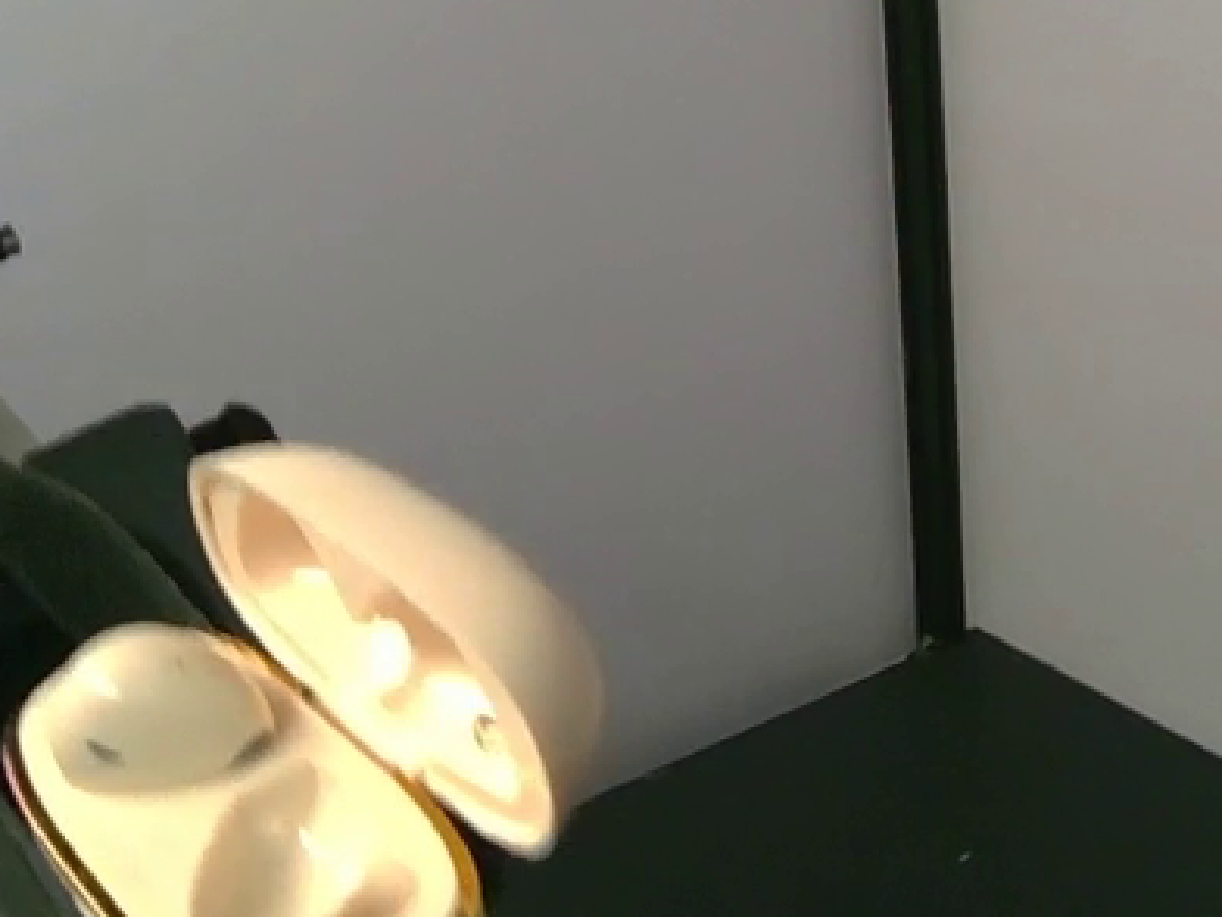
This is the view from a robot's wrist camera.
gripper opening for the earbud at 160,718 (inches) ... 0.7
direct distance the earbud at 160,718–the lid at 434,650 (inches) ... 0.9
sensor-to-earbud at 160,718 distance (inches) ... 4.4
